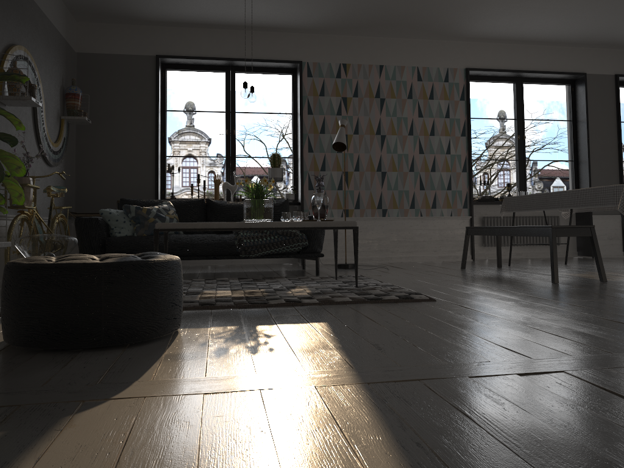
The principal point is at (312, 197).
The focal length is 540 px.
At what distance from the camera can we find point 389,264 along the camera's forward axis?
21.6 feet

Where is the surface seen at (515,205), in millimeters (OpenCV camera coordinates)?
(2229, 93, 5897)

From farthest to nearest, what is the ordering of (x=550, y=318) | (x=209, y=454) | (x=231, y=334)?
(x=550, y=318)
(x=231, y=334)
(x=209, y=454)

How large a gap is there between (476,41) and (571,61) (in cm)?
148

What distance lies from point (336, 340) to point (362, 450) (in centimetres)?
109

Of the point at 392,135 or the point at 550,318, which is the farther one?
the point at 392,135

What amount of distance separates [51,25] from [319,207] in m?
3.58

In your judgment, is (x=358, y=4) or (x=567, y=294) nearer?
(x=567, y=294)

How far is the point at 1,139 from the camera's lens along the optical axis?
11.2ft

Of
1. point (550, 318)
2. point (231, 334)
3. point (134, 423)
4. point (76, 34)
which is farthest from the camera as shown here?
point (76, 34)

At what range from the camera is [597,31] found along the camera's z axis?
708cm

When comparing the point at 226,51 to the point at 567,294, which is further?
the point at 226,51

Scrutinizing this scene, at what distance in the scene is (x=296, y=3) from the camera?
6.09 meters

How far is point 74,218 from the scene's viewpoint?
6.42 m

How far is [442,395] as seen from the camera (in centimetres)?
146

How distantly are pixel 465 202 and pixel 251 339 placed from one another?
5.58m

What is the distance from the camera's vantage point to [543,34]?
23.5 feet

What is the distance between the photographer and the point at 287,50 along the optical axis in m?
6.98

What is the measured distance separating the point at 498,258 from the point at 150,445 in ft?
17.4

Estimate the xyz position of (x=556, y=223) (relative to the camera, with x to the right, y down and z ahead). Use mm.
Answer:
(3486, 373, 7683)

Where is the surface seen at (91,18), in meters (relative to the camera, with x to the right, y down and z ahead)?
(-2.65, -2.14, 6.46)

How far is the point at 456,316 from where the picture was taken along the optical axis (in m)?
2.74

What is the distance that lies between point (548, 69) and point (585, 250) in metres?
2.62
